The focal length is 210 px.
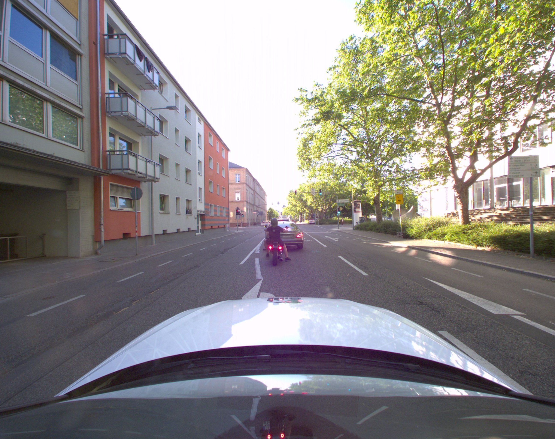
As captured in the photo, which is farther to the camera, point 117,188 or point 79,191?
point 117,188

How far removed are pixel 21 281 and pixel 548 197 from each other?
3263 cm

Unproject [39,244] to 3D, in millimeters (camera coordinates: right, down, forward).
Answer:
(-10542, 1108, 9068)

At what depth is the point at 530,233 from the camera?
23.7 feet

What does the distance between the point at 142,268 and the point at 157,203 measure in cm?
811

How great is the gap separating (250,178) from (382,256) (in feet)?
164

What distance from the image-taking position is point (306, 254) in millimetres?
9033

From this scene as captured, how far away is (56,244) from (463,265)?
1586 centimetres

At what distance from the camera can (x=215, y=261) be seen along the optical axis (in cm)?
790

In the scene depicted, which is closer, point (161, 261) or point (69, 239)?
point (161, 261)

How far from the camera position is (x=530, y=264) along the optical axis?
6340mm

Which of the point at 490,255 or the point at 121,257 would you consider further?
the point at 121,257

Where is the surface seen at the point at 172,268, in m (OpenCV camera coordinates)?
(-3.70, 1.68, 7.04)

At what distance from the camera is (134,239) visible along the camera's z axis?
12.1 metres

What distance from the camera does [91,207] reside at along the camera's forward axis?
9.40 metres

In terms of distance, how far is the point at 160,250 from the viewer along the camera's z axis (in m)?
11.1

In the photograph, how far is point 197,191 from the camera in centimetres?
2069

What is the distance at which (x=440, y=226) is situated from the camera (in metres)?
12.5

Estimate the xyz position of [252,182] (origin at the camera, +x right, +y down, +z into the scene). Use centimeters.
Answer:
(-826, -1001, 5858)

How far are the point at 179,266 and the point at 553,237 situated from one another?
12.9 m

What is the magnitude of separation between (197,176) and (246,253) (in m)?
14.2

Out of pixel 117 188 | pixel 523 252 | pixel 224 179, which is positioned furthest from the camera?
pixel 224 179

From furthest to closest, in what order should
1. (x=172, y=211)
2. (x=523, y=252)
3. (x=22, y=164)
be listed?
(x=172, y=211)
(x=523, y=252)
(x=22, y=164)
